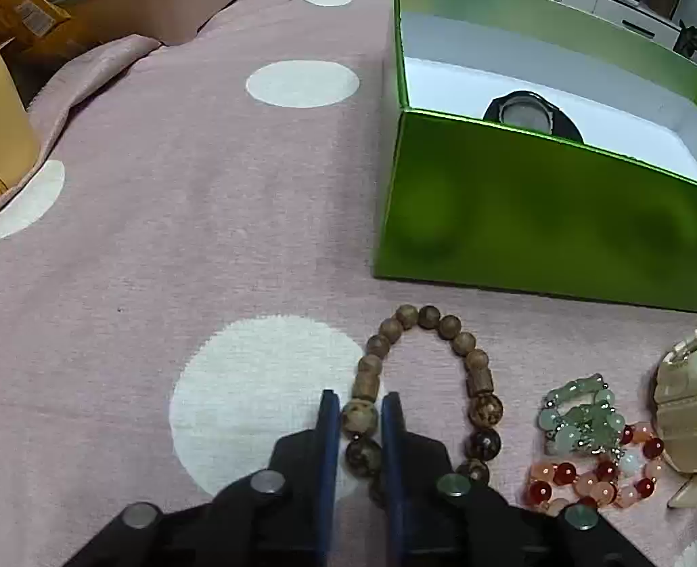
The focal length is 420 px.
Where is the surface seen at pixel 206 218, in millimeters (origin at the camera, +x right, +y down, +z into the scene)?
(-62, -28, 172)

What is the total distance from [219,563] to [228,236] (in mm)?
133

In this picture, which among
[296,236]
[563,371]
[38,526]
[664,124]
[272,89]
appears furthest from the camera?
[664,124]

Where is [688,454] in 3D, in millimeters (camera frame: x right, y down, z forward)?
(125, 62, 104)

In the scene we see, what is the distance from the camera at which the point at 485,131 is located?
100 millimetres

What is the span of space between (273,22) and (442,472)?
367mm

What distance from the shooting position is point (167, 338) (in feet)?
0.454

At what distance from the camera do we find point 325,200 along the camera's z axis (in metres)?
0.182

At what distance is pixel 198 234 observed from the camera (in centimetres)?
16.7

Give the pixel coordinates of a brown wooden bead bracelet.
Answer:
[476, 366]

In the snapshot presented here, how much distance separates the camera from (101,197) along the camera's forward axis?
178 mm

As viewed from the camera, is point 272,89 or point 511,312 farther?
point 272,89

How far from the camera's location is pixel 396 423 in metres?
0.104

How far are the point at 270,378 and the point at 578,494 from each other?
0.365 ft

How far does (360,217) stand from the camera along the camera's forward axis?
178 millimetres

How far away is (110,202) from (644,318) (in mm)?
258

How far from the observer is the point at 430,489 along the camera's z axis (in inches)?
3.07

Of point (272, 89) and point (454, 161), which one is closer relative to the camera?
point (454, 161)
